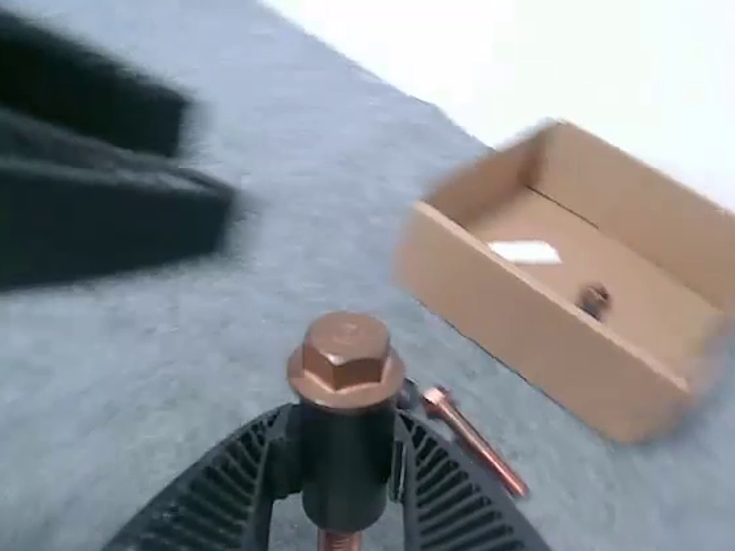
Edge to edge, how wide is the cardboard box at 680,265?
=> 19.3 cm.
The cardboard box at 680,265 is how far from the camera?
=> 45.8 cm.
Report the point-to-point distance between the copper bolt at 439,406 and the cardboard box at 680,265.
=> 25.0 cm.
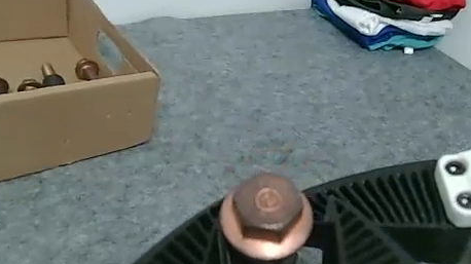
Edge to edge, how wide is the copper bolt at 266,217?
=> 2.0 cm.
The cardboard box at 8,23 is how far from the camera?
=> 43.6 cm.
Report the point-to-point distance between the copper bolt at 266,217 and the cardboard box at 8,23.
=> 42.7 cm.
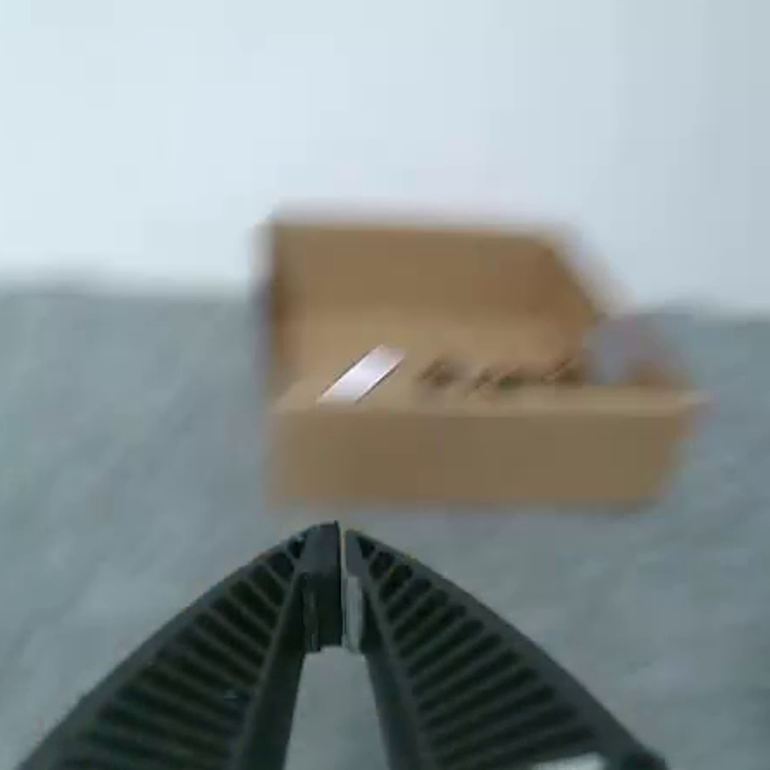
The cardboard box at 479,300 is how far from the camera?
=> 50.9 cm.
